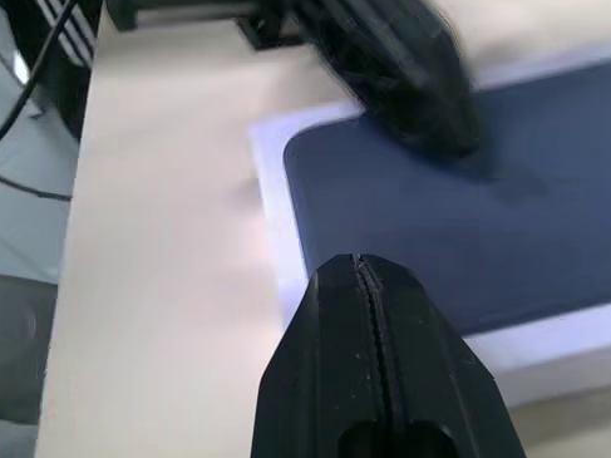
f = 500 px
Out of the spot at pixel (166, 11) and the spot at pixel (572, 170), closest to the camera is the spot at pixel (572, 170).
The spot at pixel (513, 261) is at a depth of 10.6 cm.
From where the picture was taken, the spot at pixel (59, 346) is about 15.2 cm away.
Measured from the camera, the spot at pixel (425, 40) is 12.7 cm away.
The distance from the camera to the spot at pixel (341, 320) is 7.1 cm.
